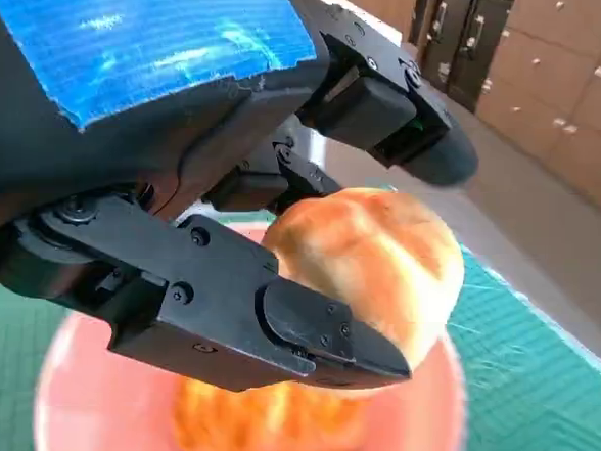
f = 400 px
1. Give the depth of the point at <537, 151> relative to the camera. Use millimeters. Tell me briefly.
I'd say 2067 mm.
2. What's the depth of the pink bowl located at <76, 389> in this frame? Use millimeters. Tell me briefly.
178 mm, roughly.
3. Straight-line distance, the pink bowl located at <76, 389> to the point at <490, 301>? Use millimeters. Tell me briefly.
The distance is about 330 mm.
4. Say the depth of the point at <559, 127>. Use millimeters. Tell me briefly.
Looks like 1932 mm.
